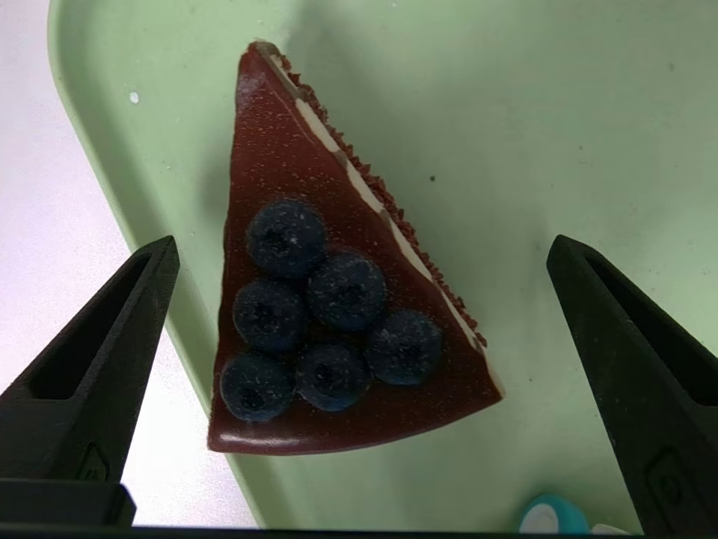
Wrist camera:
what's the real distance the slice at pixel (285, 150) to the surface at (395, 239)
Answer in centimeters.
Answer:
That's roughly 2.9 centimeters.
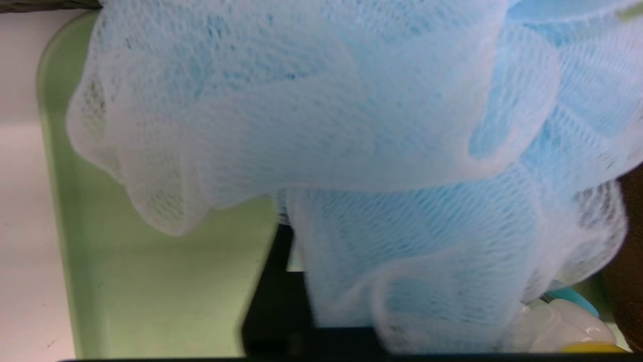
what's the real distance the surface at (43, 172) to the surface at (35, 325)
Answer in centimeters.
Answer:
That's roughly 7.6 centimeters.
